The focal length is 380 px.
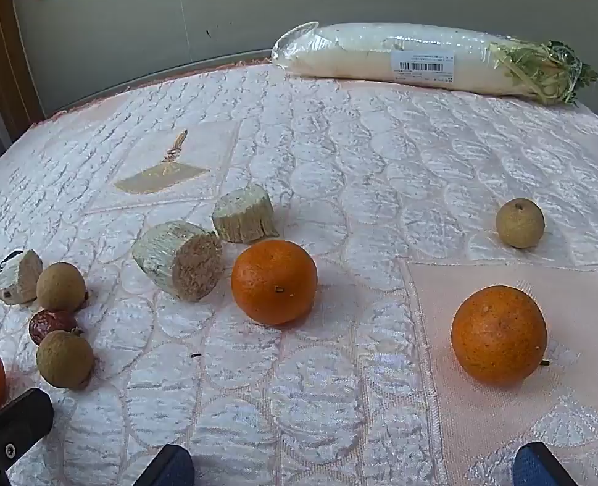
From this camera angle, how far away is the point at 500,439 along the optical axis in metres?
0.094

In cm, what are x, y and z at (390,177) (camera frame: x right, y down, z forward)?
(5.2, -4.0, 21.7)

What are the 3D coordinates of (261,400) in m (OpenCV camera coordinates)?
(-0.013, 0.051, 0.117)

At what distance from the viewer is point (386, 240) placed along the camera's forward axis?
17.3cm

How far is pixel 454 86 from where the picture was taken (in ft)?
1.120

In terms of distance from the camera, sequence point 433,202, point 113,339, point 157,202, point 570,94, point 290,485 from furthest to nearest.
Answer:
point 570,94 → point 157,202 → point 433,202 → point 113,339 → point 290,485

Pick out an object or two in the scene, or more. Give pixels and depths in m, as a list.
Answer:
- longan (519, 222): 0.153 m
- wrapped white radish (406, 58): 0.331 m
- orange (499, 335): 0.097 m

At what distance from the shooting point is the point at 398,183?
0.212 metres

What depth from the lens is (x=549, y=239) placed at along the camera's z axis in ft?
0.541

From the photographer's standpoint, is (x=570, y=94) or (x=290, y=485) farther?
(x=570, y=94)

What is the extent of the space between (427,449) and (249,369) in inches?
2.60

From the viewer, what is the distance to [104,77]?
0.659m

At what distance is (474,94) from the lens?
33.8 cm

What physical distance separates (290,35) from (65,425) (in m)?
0.403

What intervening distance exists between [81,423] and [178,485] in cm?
5.9

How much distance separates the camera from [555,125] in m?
0.286

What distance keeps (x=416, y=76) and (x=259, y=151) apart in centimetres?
19.1

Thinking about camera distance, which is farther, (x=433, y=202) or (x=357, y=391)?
(x=433, y=202)
